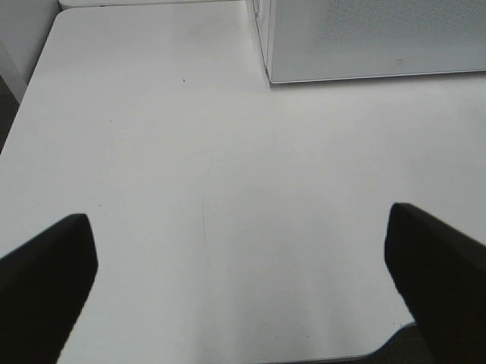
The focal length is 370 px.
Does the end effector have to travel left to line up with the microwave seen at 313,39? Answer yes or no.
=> No.
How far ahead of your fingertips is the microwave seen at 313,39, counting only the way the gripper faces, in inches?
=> 16
